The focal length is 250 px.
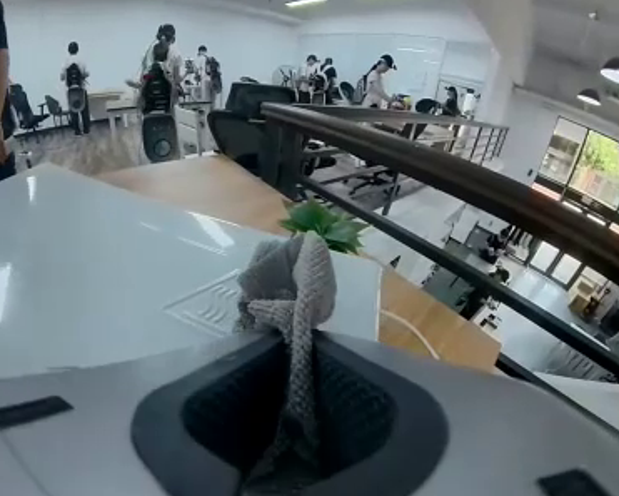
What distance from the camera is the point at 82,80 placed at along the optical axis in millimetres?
3155

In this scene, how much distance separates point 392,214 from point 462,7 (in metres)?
4.335

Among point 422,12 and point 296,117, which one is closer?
point 296,117

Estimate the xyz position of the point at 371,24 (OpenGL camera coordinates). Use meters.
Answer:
(1.344, 4.626, -4.014)

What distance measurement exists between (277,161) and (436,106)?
193.8 centimetres

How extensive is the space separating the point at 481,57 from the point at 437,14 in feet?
3.807

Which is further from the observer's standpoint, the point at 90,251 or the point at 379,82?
the point at 379,82

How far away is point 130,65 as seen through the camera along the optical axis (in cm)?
360.7

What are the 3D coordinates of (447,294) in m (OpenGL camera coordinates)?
(2.556, -0.920, -4.433)

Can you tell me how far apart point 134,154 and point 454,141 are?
4195 mm

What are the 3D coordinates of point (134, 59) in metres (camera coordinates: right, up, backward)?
(-3.531, 3.628, -3.563)

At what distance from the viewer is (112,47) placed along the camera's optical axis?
3.191 meters

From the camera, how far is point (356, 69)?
4703mm

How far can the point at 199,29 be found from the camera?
3861 mm

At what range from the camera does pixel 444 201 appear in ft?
9.419

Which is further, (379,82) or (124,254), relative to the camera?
(379,82)

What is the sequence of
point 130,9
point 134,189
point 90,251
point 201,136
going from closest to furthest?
point 90,251
point 134,189
point 201,136
point 130,9

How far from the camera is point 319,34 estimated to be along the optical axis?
4.742 metres

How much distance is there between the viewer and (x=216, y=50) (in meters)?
4.314

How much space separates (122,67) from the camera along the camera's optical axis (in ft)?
11.598

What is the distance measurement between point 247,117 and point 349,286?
1.115 metres

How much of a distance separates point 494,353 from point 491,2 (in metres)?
3.103

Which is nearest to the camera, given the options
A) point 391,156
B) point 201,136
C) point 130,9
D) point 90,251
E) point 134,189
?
point 90,251
